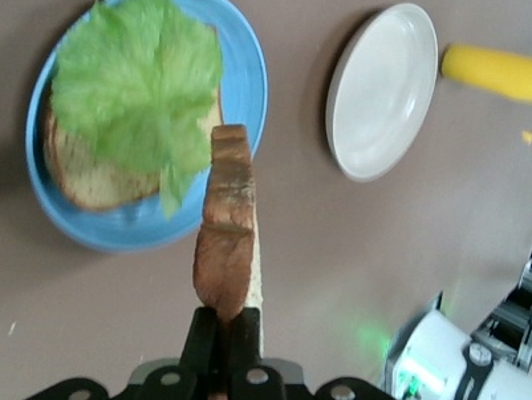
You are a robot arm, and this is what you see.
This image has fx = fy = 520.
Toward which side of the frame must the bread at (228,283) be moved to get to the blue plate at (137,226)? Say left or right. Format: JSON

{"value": "left"}

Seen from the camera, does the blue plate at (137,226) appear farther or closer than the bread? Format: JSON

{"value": "farther"}

